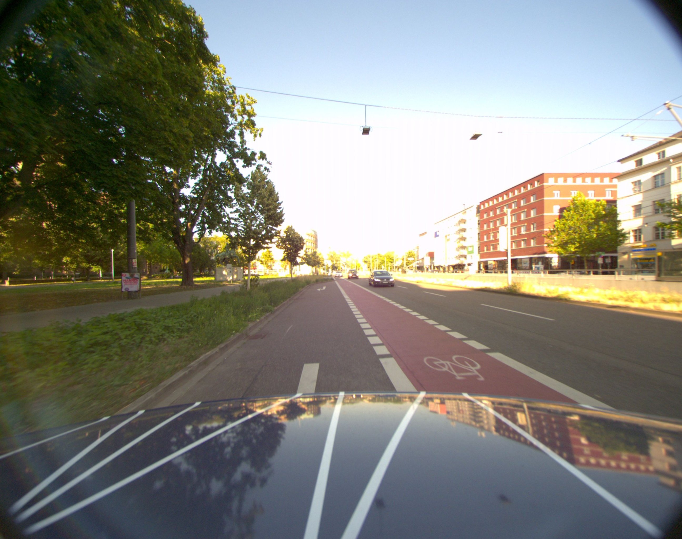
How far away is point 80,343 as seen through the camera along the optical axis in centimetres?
485

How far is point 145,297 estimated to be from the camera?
43.8 ft

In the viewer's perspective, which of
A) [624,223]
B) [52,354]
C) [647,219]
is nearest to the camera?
[52,354]

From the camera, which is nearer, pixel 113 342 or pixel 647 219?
pixel 113 342

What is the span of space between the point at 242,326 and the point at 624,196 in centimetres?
5350

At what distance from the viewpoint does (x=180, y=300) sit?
12.1 m

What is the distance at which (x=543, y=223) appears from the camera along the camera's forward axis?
4810 cm

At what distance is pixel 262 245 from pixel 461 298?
10.8m

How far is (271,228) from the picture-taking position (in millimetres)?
14421

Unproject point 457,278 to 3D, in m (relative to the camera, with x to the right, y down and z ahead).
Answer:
(12.41, 0.73, 25.69)

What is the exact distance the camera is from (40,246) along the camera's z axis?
15.2 meters

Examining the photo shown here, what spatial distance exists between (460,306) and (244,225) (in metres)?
12.4

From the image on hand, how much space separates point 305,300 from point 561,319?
11115mm

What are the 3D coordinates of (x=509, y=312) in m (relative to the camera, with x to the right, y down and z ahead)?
(5.87, 1.40, 8.42)

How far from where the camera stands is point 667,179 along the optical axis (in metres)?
30.4

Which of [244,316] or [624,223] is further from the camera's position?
[624,223]

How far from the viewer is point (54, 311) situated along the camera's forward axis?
28.4 ft

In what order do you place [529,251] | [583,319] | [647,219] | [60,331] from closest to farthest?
1. [60,331]
2. [583,319]
3. [647,219]
4. [529,251]

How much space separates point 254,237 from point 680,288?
59.6 ft

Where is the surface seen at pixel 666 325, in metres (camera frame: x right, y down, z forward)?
(8.15, 1.33, 6.03)

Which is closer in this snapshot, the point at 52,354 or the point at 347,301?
the point at 52,354

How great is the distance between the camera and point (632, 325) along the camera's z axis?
6.13m

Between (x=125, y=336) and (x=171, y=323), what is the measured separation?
1.20 meters
